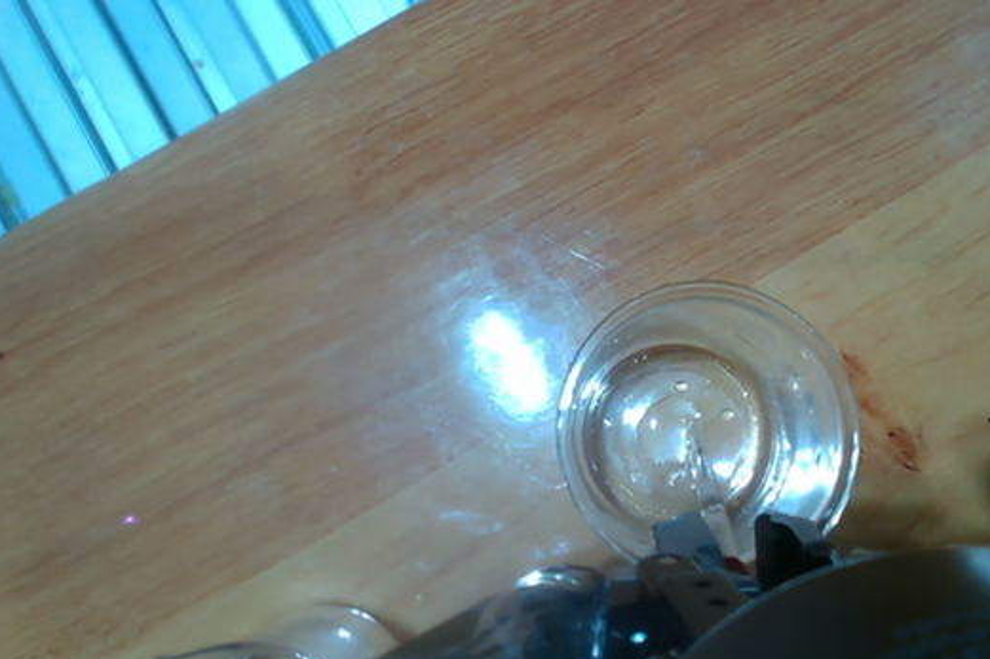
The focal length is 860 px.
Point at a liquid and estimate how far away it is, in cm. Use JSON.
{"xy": [679, 401], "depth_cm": 32.8}
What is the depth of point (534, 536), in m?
0.323
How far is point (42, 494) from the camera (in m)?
0.325
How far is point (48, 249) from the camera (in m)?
0.336
